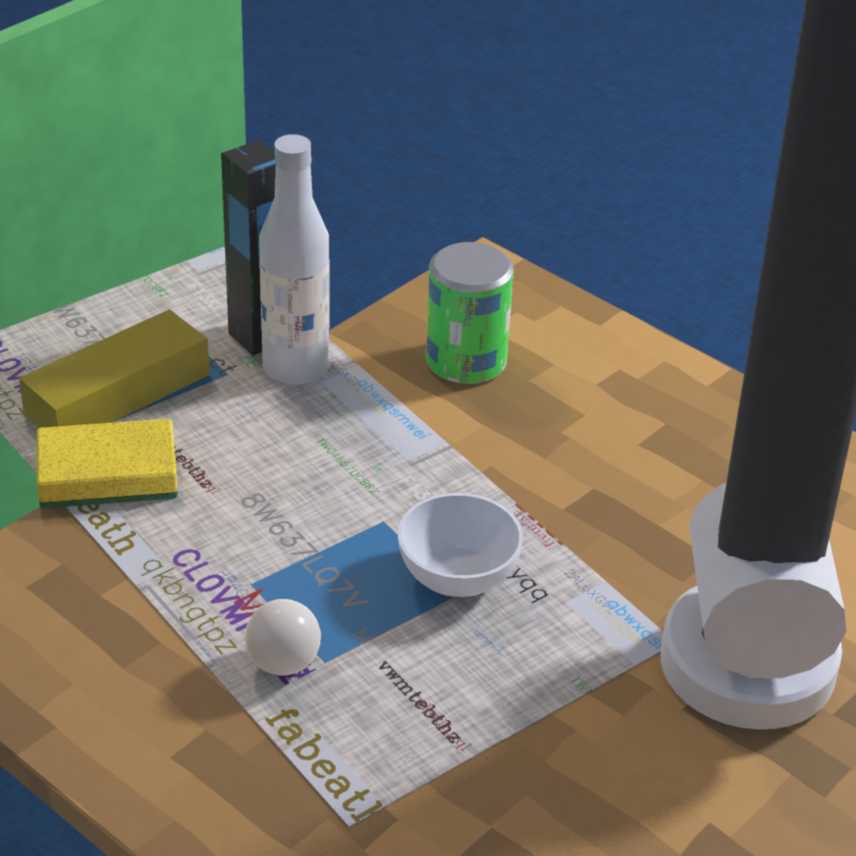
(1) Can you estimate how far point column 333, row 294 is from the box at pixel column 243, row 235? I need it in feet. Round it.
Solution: About 4 feet
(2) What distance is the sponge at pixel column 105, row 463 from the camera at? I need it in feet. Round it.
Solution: About 5 feet
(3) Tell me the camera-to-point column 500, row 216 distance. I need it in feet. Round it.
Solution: About 10 feet
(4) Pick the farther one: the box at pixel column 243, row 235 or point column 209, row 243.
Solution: Point column 209, row 243
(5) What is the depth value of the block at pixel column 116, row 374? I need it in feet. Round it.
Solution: About 5 feet
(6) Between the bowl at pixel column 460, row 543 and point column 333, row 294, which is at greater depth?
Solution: Point column 333, row 294
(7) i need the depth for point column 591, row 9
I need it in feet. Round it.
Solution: About 12 feet
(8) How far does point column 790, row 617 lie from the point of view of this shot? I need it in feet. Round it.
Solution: About 4 feet
